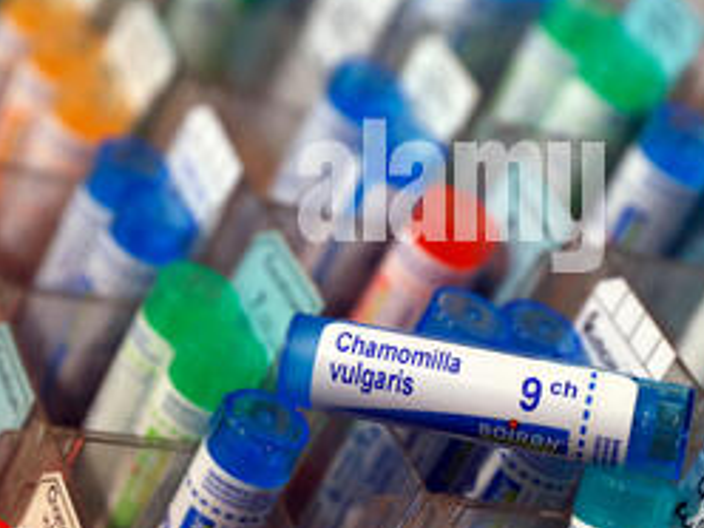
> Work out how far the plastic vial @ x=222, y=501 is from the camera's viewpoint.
Around 40.1 cm.
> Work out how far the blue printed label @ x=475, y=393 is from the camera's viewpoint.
Around 39.2 cm.
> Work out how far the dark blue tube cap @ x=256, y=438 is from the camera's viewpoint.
Around 39.7 cm.
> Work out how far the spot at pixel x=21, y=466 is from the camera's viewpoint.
Around 41.9 cm.
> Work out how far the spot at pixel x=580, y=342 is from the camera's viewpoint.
Around 43.5 cm.
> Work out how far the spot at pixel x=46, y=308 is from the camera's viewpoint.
Around 45.9 cm.
